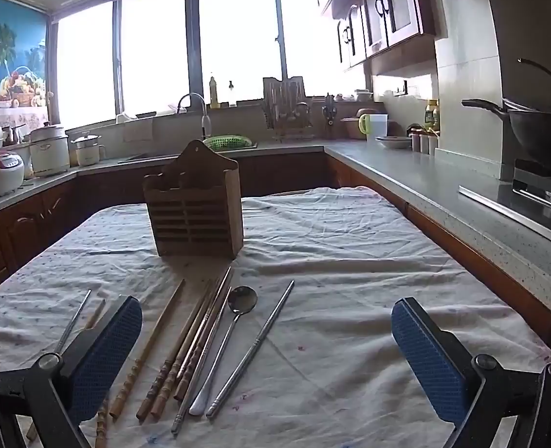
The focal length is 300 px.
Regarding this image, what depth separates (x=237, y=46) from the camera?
193.6 cm

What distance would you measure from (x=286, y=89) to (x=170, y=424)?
5.955 feet

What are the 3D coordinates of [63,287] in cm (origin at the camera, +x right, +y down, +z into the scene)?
(-33.4, 10.4, 38.2)

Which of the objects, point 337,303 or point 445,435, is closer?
point 445,435

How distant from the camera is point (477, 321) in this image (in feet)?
0.86

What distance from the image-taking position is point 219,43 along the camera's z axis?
1920 mm

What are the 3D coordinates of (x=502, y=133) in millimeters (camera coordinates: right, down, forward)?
(596, -227, 591)

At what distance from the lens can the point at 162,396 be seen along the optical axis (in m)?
0.21

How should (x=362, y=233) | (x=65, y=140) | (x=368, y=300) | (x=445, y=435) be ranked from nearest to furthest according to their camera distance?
1. (x=445, y=435)
2. (x=368, y=300)
3. (x=362, y=233)
4. (x=65, y=140)

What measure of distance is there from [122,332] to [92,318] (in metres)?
0.30

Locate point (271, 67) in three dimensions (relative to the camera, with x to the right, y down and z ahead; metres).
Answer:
(-0.020, -1.142, 1.997)

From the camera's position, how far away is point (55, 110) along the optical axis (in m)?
1.95

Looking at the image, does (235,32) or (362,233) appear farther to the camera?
(235,32)

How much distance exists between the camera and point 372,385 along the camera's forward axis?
21.7 cm

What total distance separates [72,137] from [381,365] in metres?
2.62

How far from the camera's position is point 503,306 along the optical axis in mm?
274

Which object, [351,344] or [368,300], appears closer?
[351,344]

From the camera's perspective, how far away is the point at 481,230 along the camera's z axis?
35.4 cm

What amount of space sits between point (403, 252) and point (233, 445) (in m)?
0.37

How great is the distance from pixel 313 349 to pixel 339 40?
2068mm

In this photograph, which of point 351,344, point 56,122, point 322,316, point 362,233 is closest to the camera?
point 351,344

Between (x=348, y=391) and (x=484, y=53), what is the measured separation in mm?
870

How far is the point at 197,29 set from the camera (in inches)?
73.46
